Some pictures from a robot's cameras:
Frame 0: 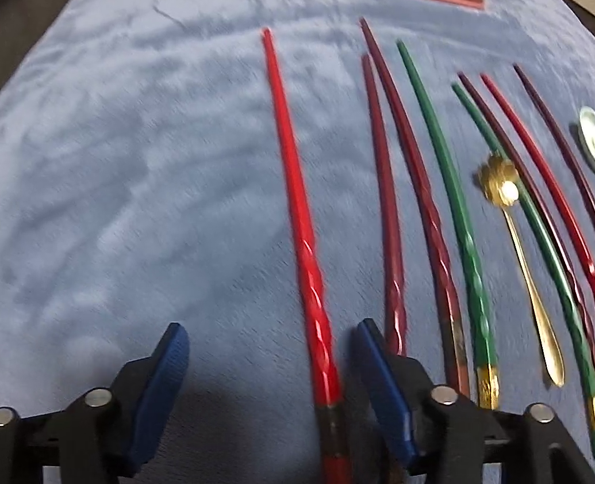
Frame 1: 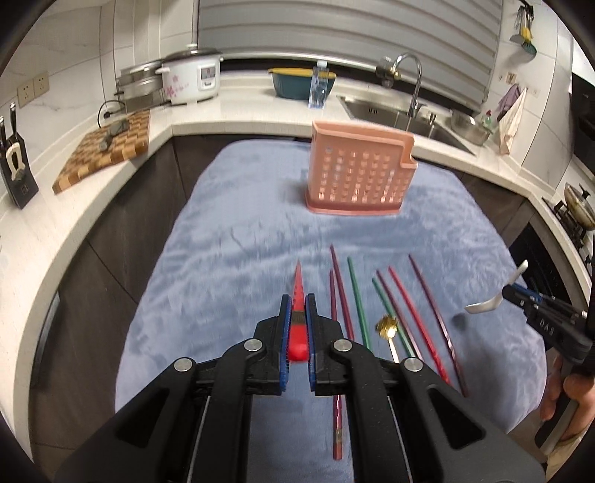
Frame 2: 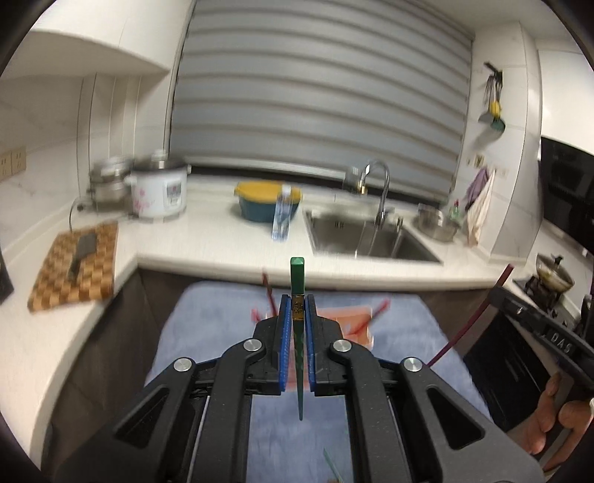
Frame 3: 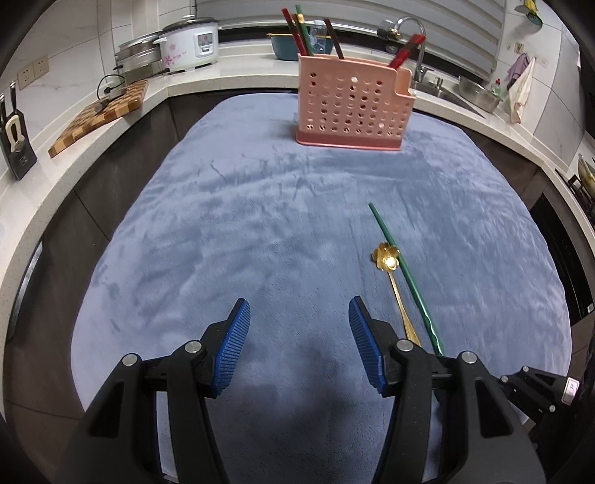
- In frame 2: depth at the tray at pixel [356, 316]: 386 mm
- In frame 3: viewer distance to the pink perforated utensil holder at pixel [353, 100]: 278 mm
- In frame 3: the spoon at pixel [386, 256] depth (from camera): 204 mm
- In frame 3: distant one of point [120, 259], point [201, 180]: point [201, 180]
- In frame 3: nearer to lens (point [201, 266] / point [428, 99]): point [201, 266]
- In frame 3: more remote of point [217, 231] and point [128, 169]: point [128, 169]
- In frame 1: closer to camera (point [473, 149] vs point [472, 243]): point [472, 243]
